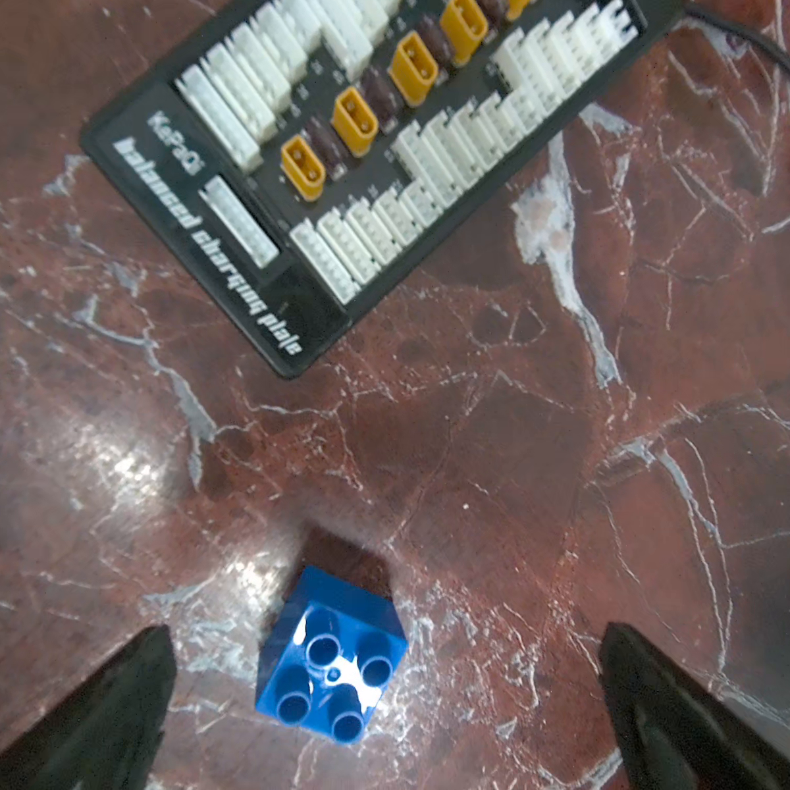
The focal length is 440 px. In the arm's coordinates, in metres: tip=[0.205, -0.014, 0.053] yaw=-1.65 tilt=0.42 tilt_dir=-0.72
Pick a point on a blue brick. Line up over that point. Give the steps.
Blue brick: pixel (332, 657)
Going straight down, the gripper lands at: (348, 548)
Error right in the picture ≈ -0.009 m
Error up in the picture ≈ -0.016 m
Picture right, in the arm's axes = (cos(yaw), sin(yaw)) = (cos(-1.65), sin(-1.65)) = (-0.079, -0.997)
Picture up, in the arm's axes = (-sin(yaw), cos(yaw)) = (0.997, -0.079)
Move = error right × picture right + error up × picture up = -0.009 × (-0.079, -0.997) + (-0.016) × (0.997, -0.079) = (-0.015, 0.010) m
Target = tip + move = (0.205, -0.014) + (-0.015, 0.010) = (0.190, -0.004) m
Distance to move = √((-0.015)² + 0.010²) = 0.018 m
Lined up before moving (within 0.02 m)? 0.018 < 0.02, so yes
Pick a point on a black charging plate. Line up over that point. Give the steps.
Black charging plate: pixel (355, 172)
Going straight down, the gripper lands at: (348, 548)
Error right in the picture ≈ 0.000 m
Error up in the picture ≈ 0.098 m
Picture right, in the arm's axes = (cos(yaw), sin(yaw)) = (cos(-1.65), sin(-1.65)) = (-0.079, -0.997)
Picture up, in the arm's axes = (-sin(yaw), cos(yaw)) = (0.997, -0.079)
Move = error right × picture right + error up × picture up = 0.000 × (-0.079, -0.997) + 0.098 × (0.997, -0.079) = (0.098, -0.008) m
Target = tip + move = (0.205, -0.014) + (0.098, -0.008) = (0.303, -0.022) m
Distance to move = √(0.098² + (-0.008)²) = 0.098 m
Lined up before moving (within 0.02 m)? 0.098 ≥ 0.02, so no
